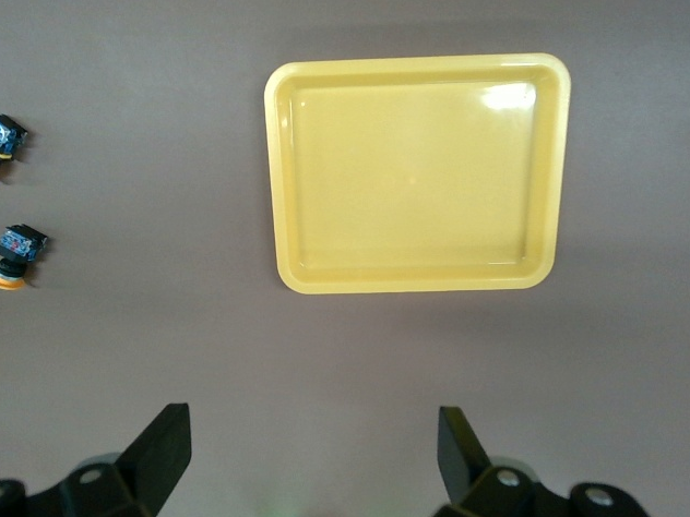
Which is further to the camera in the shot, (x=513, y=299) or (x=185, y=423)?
(x=513, y=299)

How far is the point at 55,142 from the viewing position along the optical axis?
509 millimetres

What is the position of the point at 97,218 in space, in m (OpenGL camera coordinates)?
(-0.313, 0.050, -0.532)

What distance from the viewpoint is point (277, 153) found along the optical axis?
480mm

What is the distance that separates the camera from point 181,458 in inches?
5.62

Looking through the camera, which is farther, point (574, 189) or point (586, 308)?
point (586, 308)

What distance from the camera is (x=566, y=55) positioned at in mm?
469

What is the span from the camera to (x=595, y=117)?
484 millimetres

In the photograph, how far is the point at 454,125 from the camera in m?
0.492

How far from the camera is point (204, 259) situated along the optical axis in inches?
21.29

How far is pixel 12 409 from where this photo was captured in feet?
1.987

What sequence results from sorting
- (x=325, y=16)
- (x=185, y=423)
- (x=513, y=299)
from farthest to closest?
(x=513, y=299)
(x=325, y=16)
(x=185, y=423)

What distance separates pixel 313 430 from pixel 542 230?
0.406m

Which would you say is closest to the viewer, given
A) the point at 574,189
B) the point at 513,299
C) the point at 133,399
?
the point at 574,189

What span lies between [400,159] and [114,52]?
35.1 centimetres

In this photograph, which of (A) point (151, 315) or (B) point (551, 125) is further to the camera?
(A) point (151, 315)

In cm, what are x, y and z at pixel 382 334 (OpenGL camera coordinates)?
(5.0, -10.1, -55.9)

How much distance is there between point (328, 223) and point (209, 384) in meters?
0.283

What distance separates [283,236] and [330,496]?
407mm

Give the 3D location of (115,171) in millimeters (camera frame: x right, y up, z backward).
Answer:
(-282, 106, -516)

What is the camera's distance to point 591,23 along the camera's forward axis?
46.0 cm

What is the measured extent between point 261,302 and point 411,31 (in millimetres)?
370

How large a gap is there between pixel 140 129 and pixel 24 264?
233 mm
